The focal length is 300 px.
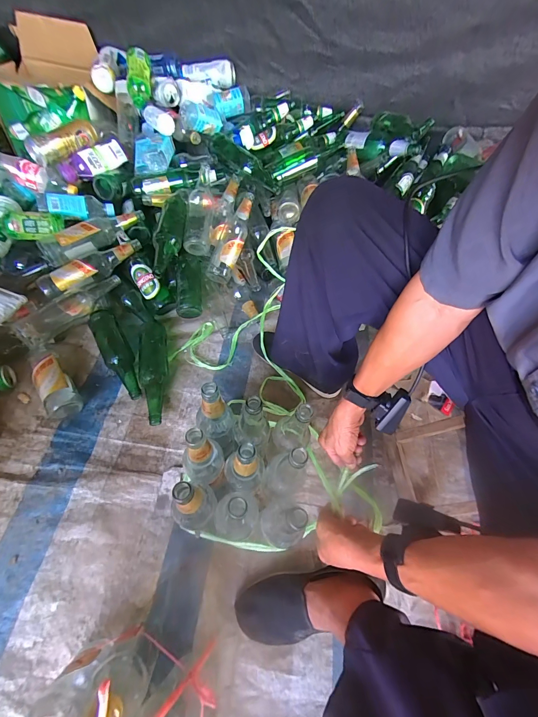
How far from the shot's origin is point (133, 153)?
92.8 cm

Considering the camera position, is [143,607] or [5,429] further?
[5,429]

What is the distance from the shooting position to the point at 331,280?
441 mm

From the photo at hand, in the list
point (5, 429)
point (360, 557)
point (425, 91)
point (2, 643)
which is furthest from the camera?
point (425, 91)

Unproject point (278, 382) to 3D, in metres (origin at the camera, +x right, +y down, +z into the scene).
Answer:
(0.023, 0.062, 0.770)

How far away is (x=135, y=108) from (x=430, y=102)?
91.7 centimetres

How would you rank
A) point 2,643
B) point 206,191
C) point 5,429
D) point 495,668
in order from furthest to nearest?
point 206,191 > point 5,429 > point 2,643 > point 495,668

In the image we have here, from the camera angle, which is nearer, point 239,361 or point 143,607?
point 143,607

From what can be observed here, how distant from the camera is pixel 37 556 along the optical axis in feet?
1.799

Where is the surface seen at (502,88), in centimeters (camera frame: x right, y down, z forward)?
(71.1, -82.2, 92.7)

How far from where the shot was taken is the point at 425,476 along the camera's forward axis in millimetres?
677

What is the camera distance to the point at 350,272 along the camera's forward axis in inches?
16.69

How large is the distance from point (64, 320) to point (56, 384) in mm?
190

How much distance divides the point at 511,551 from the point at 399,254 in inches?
12.81

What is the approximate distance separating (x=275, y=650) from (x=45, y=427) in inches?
24.60

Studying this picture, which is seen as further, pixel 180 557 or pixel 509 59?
pixel 509 59

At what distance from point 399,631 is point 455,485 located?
0.442 m

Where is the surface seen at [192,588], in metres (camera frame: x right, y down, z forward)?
(-0.137, 0.413, 0.546)

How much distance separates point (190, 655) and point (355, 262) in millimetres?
664

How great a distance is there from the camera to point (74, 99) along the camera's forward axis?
0.848m

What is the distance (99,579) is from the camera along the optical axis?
1.759ft

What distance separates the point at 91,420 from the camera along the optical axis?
2.255ft

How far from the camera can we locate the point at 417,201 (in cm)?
83.5
